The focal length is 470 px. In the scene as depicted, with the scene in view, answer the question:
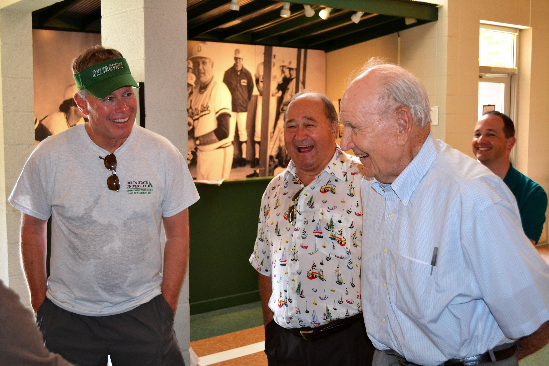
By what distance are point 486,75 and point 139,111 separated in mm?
6023

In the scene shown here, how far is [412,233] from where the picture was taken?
4.60 ft

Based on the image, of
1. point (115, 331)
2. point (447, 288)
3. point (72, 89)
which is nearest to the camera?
point (447, 288)

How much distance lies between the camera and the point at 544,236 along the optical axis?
24.5ft

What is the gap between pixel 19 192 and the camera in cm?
195

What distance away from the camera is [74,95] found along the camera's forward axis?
6.62 feet

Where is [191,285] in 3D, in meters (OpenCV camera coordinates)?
(-0.81, 1.00, 4.55)

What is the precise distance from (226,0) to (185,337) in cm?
414

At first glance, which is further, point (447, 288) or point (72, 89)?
point (72, 89)

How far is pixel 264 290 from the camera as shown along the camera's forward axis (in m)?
2.42

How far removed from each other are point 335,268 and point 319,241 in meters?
0.14

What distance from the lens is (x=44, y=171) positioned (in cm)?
194

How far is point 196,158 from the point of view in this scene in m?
7.53

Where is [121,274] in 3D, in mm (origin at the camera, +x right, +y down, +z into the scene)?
(-635, 379, 1938)

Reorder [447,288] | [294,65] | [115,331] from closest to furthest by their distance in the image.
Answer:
[447,288] < [115,331] < [294,65]

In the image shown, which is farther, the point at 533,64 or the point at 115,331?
the point at 533,64

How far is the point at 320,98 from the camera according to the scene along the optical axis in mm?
2287

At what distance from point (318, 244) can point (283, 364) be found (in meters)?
0.61

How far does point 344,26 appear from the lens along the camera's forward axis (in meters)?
7.40

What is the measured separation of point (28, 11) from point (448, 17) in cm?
502

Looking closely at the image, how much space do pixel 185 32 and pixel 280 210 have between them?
64.4 inches

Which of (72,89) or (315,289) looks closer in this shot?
(315,289)

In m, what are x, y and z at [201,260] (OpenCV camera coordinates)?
(-0.72, 0.76, 4.59)
